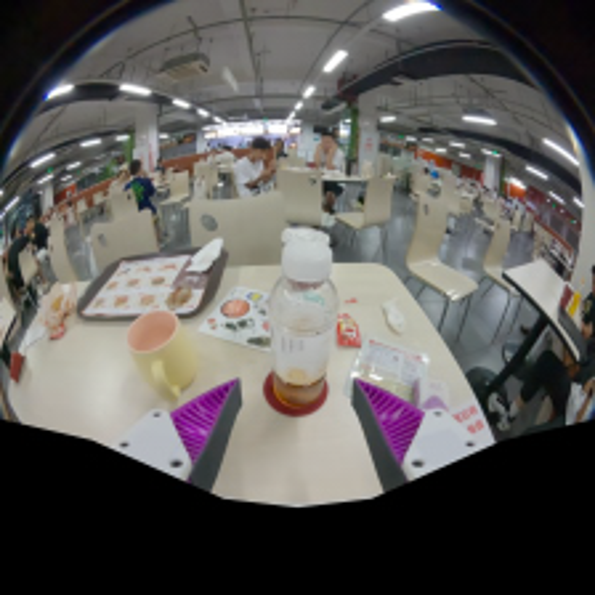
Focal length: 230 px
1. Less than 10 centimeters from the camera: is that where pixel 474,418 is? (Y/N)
N
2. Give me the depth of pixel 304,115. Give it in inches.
approximately 230.8 inches
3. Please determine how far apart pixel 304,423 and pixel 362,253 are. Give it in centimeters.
approximately 243.4 centimeters
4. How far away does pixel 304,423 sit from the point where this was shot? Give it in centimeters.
approximately 26.3 centimeters
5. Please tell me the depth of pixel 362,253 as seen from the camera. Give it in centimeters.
approximately 249.9 centimeters
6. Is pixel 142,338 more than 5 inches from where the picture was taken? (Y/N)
Y
